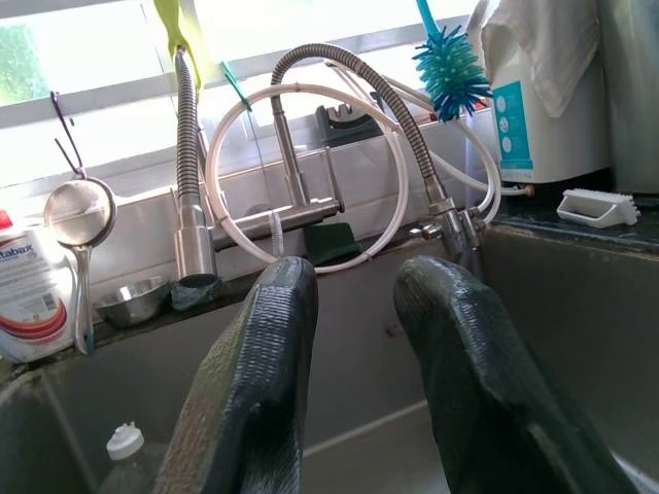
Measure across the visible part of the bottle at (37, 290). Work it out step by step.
Actual span ≈ 13.7 cm
Edges: (37, 224), (37, 358)
Apparent span = 358 - 224 = 134 px
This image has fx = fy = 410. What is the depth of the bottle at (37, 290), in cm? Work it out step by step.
Distance = focal length * actual span / apparent span = 410 * 13.7 / 134 = 41.9 cm
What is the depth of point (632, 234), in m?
0.34
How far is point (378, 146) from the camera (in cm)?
55.3
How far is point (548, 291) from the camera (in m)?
0.42
